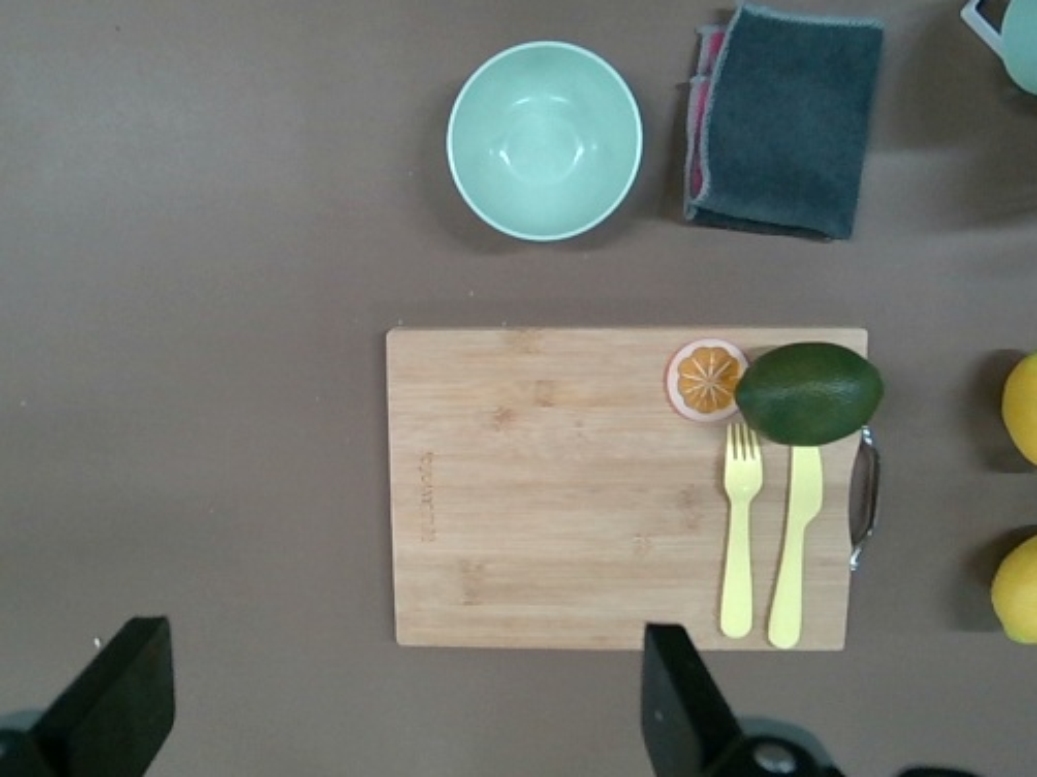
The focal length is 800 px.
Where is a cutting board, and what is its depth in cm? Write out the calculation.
Pixel: (629, 482)
Edges: (625, 329), (625, 649)
Size in the image = 649 - 329 = 320 px
True size ~ 23.8 cm
Depth = focal length * true size / size in the image = 800 * 23.8 / 320 = 59.5 cm
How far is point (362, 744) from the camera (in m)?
0.628
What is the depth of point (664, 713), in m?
0.130
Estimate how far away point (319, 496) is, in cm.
59.7
